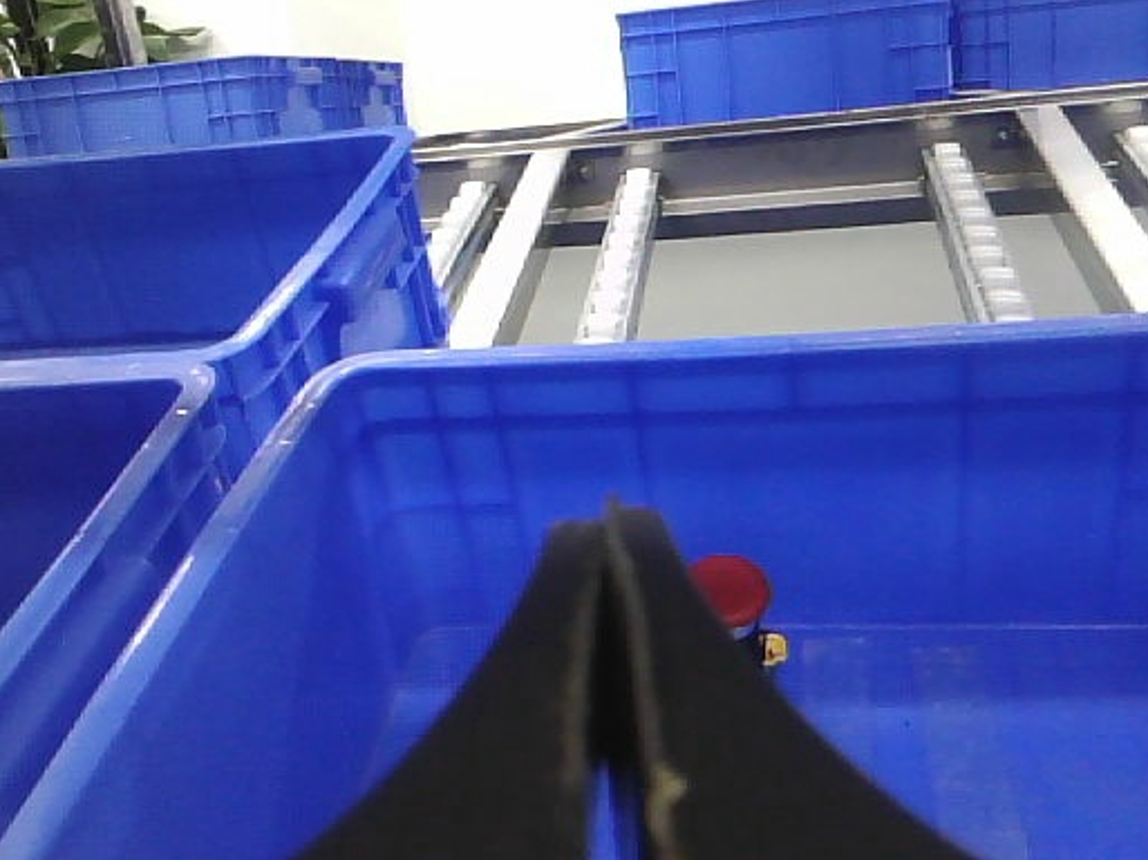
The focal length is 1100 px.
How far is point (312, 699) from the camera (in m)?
0.45
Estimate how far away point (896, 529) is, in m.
0.50
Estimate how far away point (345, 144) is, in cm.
81.9
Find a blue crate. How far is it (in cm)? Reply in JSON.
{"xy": [867, 43], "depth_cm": 147.5}
